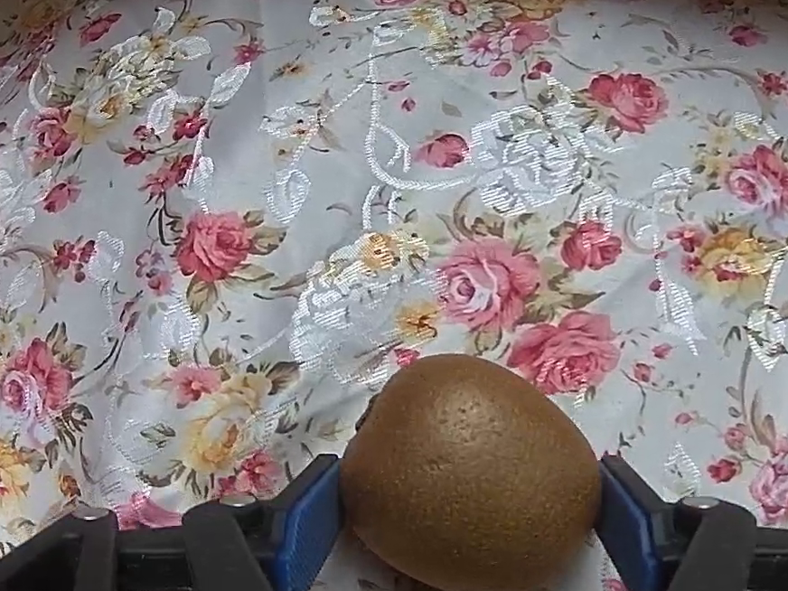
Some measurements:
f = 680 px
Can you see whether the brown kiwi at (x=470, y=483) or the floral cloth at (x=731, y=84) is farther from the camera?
The floral cloth
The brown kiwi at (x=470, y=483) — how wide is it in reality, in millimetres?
57 millimetres
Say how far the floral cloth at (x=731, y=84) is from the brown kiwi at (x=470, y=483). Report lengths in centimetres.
16.4 centimetres
